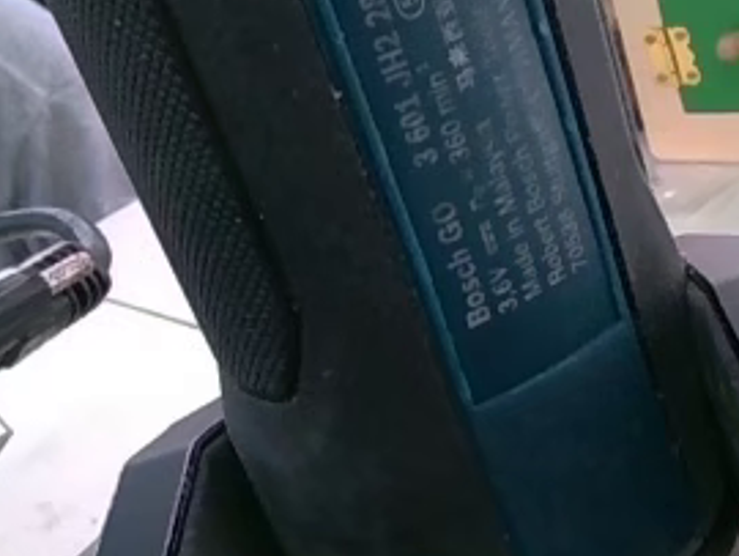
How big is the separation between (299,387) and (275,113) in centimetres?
1.8

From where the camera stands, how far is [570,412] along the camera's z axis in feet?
0.228

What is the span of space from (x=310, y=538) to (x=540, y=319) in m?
0.023

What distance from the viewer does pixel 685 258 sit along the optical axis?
79mm

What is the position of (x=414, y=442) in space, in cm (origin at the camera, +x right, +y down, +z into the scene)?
(0.3, 1.1, 6.8)

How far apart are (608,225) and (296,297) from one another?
0.81 inches

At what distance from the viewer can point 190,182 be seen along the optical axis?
0.211 ft

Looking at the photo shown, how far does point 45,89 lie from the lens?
2.860ft

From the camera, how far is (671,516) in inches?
2.91

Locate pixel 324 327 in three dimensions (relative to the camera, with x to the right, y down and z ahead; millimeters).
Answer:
(-3, 3, 66)

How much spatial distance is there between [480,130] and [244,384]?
0.075 feet

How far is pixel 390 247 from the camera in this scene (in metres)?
0.063

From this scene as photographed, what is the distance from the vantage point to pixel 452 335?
0.065 m

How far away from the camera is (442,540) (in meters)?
0.071

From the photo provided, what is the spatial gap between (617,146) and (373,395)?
0.022 meters

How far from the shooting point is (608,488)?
0.235 feet

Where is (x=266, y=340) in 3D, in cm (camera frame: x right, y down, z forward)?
(-0.6, 0.4, 6.8)

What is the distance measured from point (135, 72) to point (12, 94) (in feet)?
2.808
